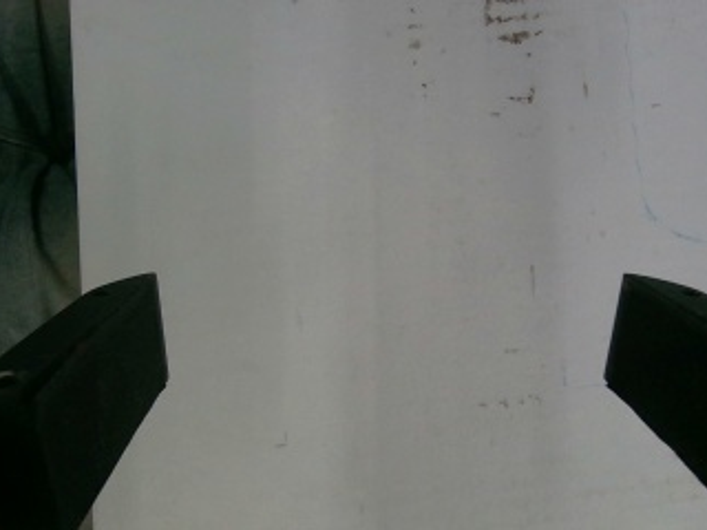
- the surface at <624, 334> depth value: 9.5 cm
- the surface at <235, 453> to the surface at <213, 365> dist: 4.6 cm
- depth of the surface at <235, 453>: 24.3 cm
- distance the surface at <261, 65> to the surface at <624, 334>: 22.2 cm
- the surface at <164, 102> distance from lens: 24.9 cm
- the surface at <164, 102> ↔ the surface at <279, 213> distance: 8.4 cm
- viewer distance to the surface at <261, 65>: 25.3 cm
